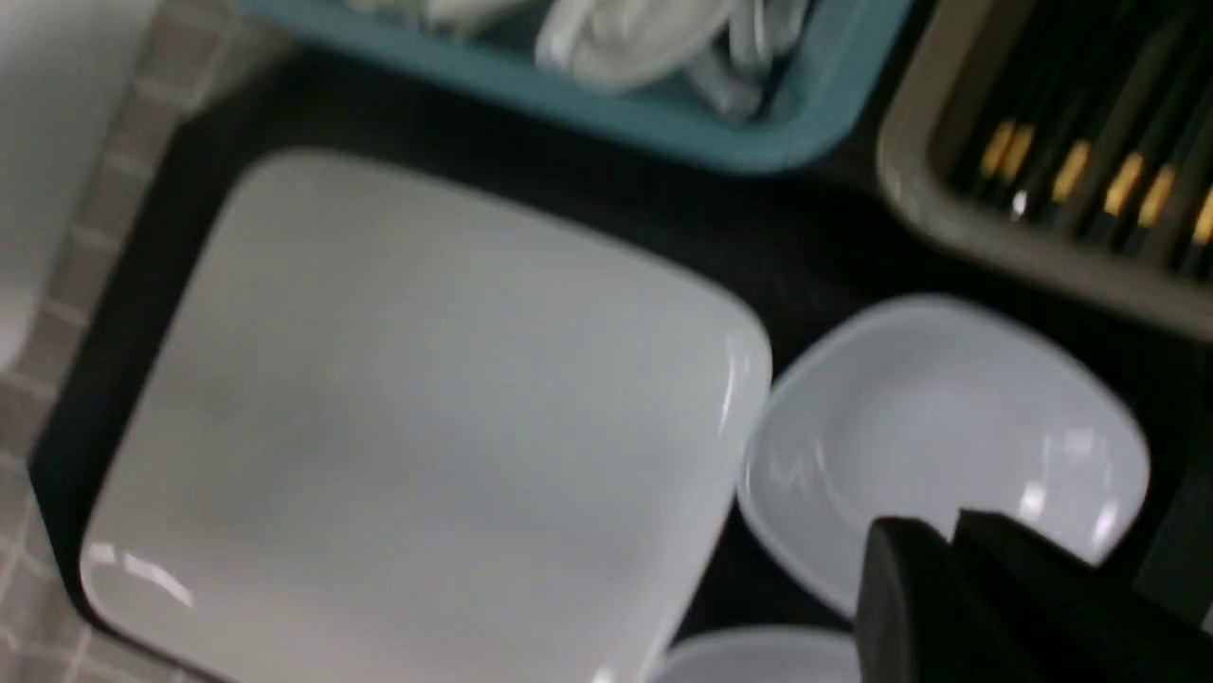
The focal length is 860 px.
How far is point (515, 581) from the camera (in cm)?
34.6
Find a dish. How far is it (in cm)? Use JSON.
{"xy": [938, 418], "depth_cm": 31.6}
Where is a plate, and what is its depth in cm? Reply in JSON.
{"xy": [426, 409], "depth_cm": 34.9}
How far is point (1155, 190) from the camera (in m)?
0.300
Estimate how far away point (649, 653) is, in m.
0.336
